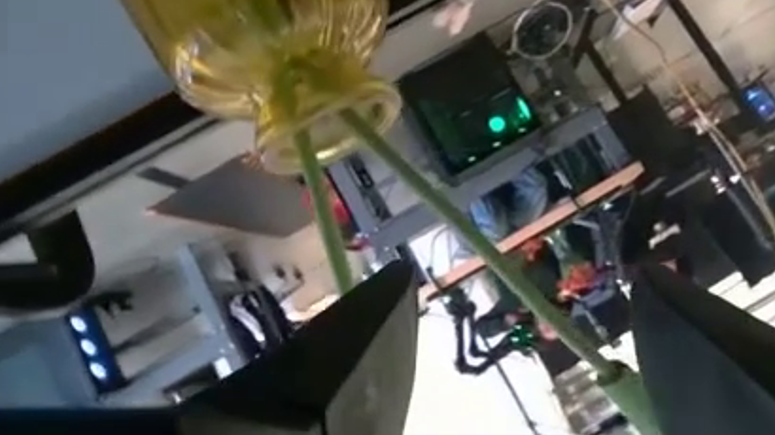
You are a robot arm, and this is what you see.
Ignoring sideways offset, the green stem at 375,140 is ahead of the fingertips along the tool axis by 4.3 centimetres.
